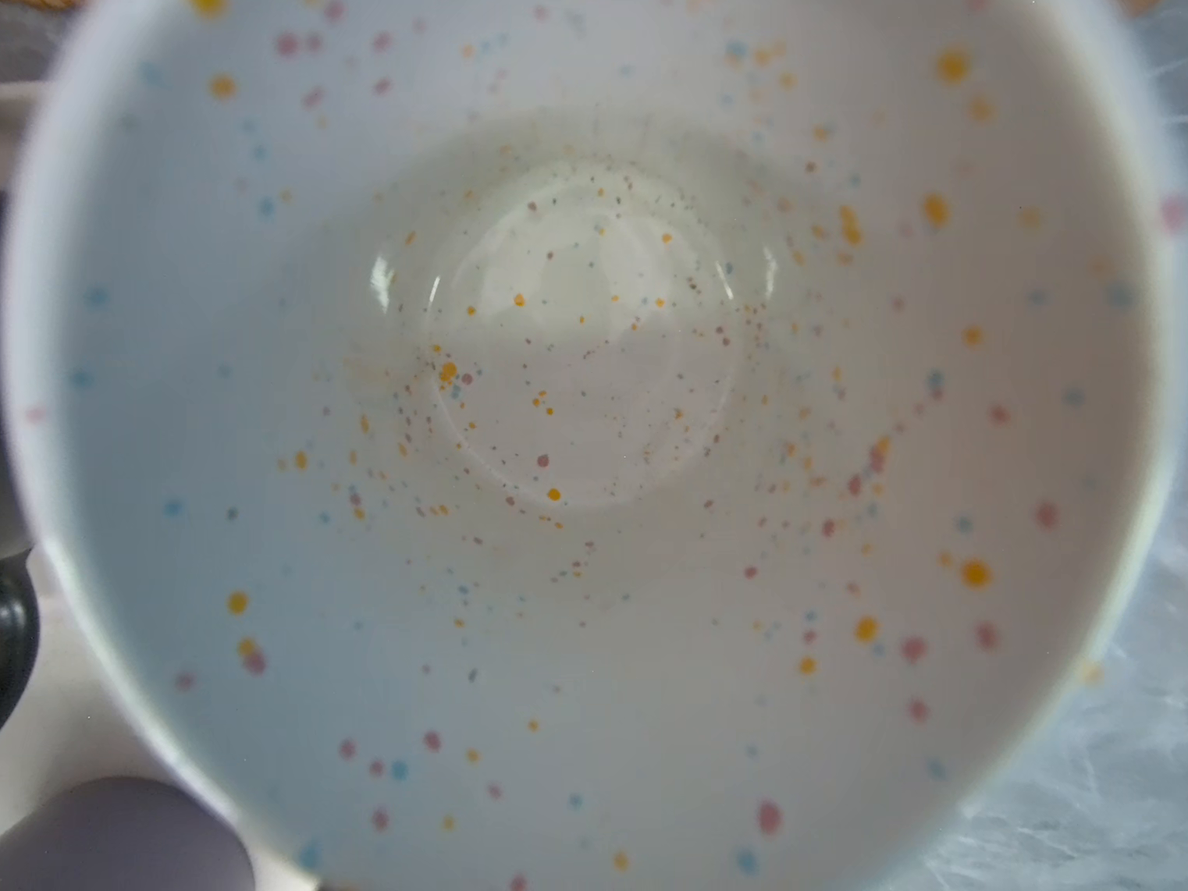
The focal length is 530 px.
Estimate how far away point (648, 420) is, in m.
0.13
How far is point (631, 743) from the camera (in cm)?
6.5
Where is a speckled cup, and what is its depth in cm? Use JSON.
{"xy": [594, 330], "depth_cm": 12.4}
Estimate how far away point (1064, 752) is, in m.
0.16
